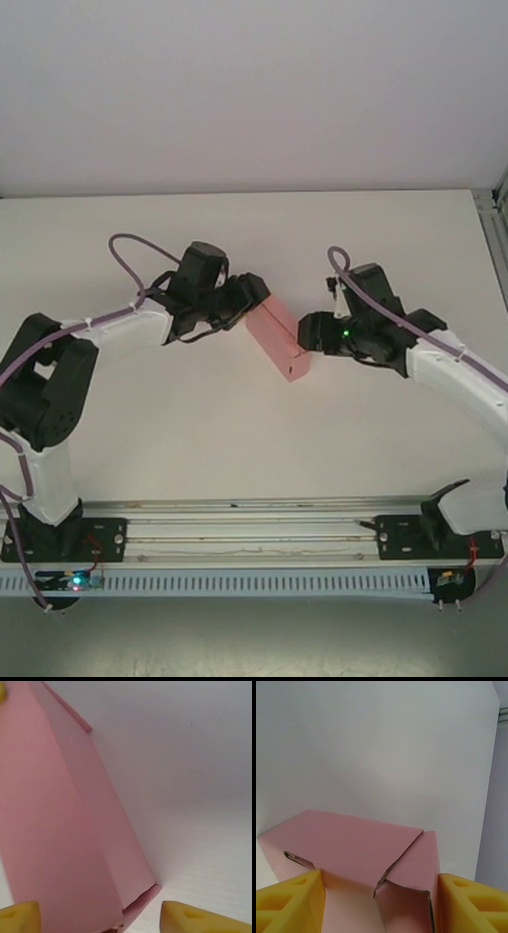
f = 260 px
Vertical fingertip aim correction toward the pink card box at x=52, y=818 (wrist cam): Up
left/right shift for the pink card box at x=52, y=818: 2.4 cm to the left
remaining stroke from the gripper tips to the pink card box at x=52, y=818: 4.5 cm
